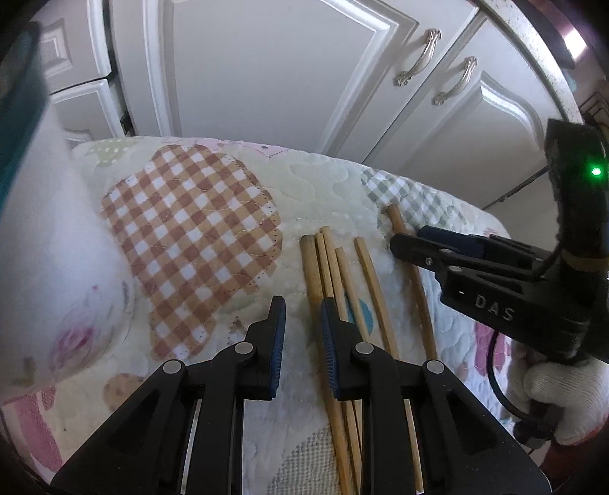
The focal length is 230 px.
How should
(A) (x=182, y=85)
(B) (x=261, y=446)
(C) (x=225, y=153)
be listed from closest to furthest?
(B) (x=261, y=446) < (C) (x=225, y=153) < (A) (x=182, y=85)

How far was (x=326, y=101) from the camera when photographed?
0.293 meters

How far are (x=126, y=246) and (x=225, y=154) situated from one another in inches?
3.74

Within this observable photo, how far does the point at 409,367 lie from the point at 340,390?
26 millimetres

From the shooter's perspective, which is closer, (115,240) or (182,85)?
(115,240)

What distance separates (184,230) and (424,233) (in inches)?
7.09

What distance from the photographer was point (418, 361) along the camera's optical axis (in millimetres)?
145

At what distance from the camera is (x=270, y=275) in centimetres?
13.9

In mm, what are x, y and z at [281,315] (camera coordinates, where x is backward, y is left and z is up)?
(-106, 9, -31)

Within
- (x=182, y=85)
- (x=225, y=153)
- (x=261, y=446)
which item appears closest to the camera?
(x=261, y=446)

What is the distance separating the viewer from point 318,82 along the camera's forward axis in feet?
0.855

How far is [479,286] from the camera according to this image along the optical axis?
77 millimetres

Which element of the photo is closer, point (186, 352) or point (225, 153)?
point (186, 352)

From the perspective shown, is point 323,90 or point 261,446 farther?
point 323,90

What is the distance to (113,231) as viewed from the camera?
0.389ft

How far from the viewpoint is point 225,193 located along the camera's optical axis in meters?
0.147

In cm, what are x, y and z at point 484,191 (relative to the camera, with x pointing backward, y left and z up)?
(-45.7, -47.4, 14.8)

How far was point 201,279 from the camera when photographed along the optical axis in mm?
127

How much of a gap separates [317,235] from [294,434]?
0.423ft

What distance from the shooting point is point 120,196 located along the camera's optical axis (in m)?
0.126

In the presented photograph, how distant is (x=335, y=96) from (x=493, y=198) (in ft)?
1.708

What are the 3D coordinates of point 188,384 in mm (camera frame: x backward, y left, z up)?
(-61, 37, -44)

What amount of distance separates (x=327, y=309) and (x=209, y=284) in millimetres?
69
